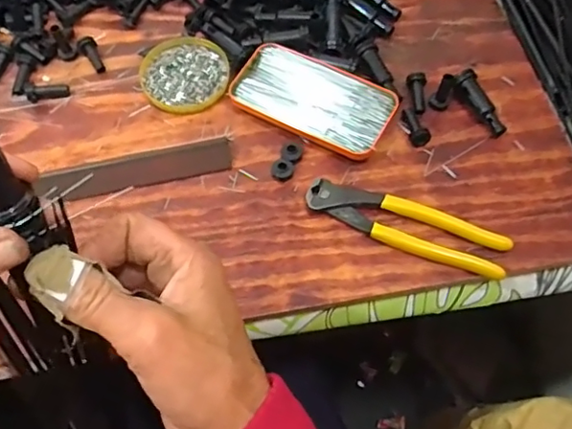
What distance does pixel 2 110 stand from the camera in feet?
1.74

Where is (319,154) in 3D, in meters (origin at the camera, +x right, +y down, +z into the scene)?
(0.030, -0.054, 0.504)

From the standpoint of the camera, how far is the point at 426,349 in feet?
3.79

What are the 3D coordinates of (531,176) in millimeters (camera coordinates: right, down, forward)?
(214, -33, 493)

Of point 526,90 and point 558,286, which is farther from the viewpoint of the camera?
point 526,90

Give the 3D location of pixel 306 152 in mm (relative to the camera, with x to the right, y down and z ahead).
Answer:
(18, -56, 506)

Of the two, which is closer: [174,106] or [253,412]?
[253,412]

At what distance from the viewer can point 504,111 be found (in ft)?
1.72

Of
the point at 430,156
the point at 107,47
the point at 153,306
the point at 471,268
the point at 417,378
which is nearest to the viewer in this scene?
the point at 153,306

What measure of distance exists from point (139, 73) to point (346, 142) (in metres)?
0.21

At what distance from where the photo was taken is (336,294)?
442 mm

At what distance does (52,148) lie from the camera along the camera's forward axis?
0.51 metres

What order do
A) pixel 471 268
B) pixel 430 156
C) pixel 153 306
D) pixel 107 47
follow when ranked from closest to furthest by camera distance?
pixel 153 306 → pixel 471 268 → pixel 430 156 → pixel 107 47

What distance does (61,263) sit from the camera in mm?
236

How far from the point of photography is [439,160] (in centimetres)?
50.0

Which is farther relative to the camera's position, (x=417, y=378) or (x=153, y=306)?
(x=417, y=378)

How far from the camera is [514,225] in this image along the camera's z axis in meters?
0.47

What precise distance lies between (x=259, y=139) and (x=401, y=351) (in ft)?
2.57

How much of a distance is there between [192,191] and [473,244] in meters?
0.24

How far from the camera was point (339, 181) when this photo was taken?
1.598 ft

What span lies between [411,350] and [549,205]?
29.04 inches

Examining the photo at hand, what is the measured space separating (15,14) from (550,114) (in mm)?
530

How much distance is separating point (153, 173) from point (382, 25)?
26.9 centimetres
